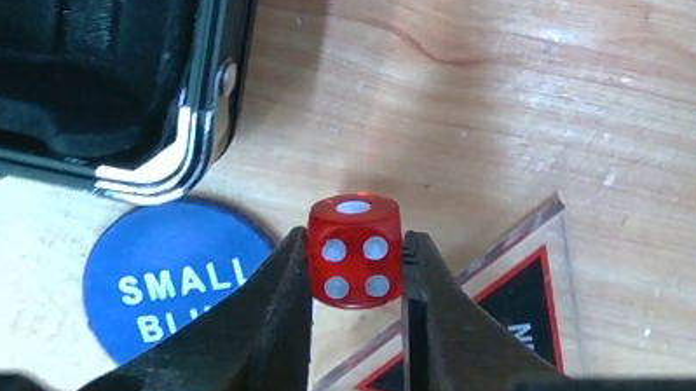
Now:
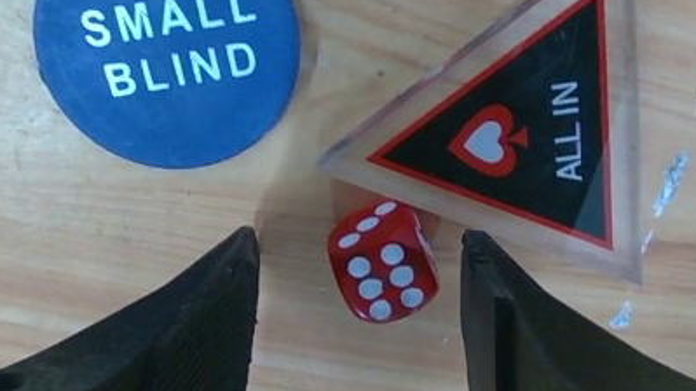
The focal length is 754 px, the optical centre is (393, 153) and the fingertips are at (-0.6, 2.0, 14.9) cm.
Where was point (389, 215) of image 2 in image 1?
out of view
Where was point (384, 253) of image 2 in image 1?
out of view
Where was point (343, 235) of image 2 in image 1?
out of view
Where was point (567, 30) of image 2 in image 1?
[517, 283]
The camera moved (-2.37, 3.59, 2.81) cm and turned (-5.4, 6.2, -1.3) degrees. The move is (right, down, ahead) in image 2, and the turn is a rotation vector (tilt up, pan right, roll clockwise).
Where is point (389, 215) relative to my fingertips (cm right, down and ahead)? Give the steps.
In image 1: out of view, so can't triangulate
Depth: about 14.4 cm
Right of the camera = (x - centre x) * depth / focal length = (389 - 393) * 14.4 / 754 = -0.1 cm
Down from the camera = (y - centre y) * depth / focal length = (215 - 153) * 14.4 / 754 = 1.2 cm
From the fingertips = (right, down, depth) - fingertips = (-0.1, 1.2, 14.4) - (-0.6, 2.0, 14.9) = (0.5, -0.8, -0.5) cm
Between the fingers? yes
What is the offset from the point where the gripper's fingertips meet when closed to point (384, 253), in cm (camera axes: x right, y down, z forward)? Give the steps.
In image 1: out of view, so can't triangulate
Depth: about 13.8 cm
Right of the camera = (x - centre x) * depth / focal length = (384 - 393) * 13.8 / 754 = -0.2 cm
Down from the camera = (y - centre y) * depth / focal length = (253 - 153) * 13.8 / 754 = 1.8 cm
From the fingertips = (right, down, depth) - fingertips = (-0.2, 1.8, 13.8) - (-0.6, 2.0, 14.9) = (0.4, -0.2, -1.1) cm
Between the fingers? yes
